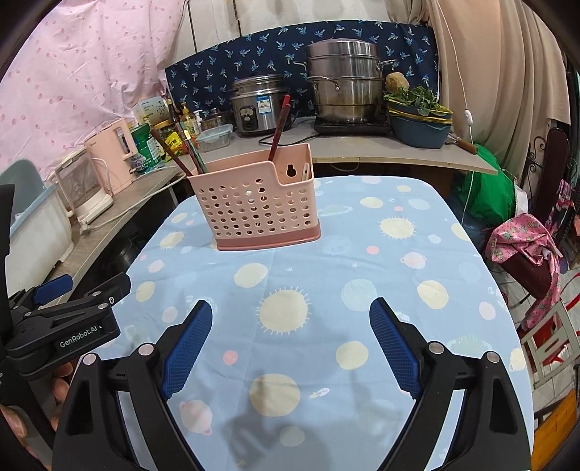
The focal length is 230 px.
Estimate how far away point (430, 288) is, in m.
0.255
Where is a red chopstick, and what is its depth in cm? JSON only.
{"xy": [274, 146], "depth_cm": 31.6}
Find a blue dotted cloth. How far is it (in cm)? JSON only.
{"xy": [290, 385], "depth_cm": 20.1}
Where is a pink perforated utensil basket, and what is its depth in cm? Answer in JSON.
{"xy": [254, 201], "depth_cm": 32.1}
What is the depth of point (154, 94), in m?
0.884
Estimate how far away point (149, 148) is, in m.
0.710
